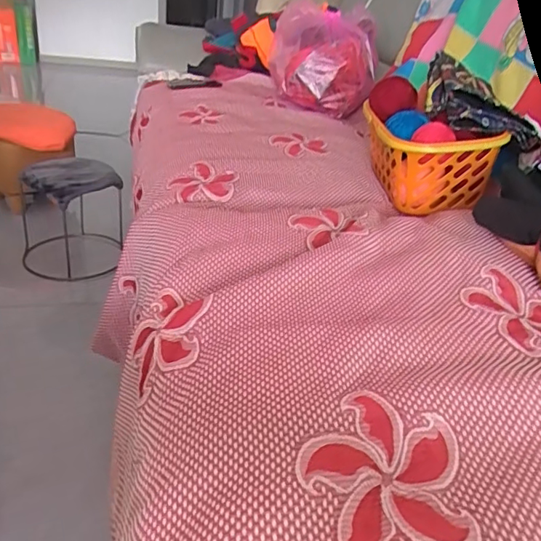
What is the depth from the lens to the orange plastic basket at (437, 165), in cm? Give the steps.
Edges: (363, 106), (509, 141)
Physical size parallel to the image plane ≈ 28.5 cm
Size in pixels = √((509 − 363)² + (141 − 106)²) = 150 px
Focal length ≈ 520 px
Distance from the camera = focal length × physical size / size in pixels = 520 × 28.5 / 150 = 98.8 cm
